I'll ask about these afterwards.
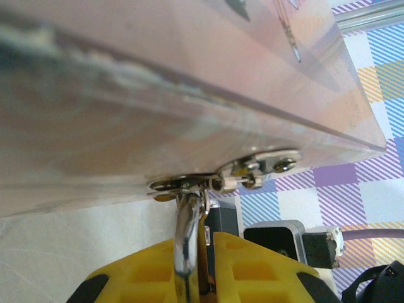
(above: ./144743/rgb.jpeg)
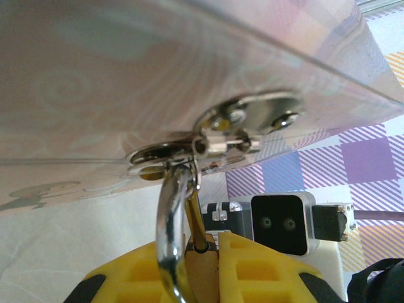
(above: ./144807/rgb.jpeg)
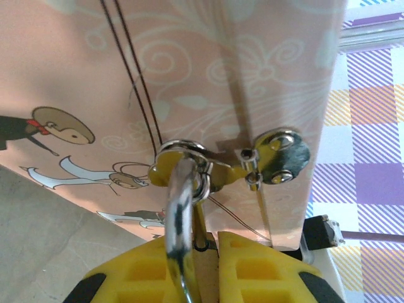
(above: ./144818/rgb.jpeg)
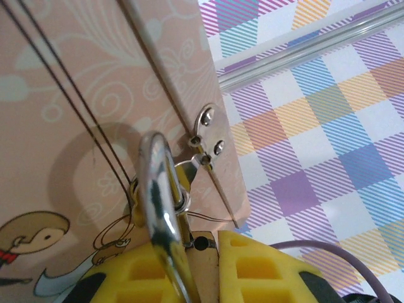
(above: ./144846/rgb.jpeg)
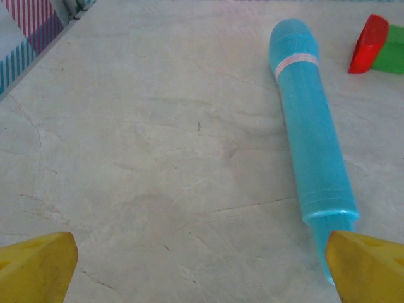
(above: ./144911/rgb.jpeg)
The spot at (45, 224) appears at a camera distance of 18 centimetres.
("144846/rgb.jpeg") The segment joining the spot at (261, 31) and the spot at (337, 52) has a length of 25 centimetres.
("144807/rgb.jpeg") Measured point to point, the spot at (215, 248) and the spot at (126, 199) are 17 centimetres apart.
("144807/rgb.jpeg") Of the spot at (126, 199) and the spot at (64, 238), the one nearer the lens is the spot at (64, 238).
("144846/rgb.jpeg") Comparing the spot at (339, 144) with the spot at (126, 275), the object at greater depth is the spot at (339, 144).
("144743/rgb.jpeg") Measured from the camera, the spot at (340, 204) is 55 centimetres away.
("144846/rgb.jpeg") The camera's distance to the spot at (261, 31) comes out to 58 centimetres.
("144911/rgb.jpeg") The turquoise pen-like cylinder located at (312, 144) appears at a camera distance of 17 centimetres.
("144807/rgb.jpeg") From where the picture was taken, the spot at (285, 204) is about 18 centimetres away.
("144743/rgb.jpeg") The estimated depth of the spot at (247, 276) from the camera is 7 centimetres.
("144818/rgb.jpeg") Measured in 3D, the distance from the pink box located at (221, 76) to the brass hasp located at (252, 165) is 3 centimetres.
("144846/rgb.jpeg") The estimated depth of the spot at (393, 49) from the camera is 65 centimetres.
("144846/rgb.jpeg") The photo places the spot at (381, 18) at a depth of 64 centimetres.
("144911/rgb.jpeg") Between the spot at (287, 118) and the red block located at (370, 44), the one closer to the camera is the spot at (287, 118).
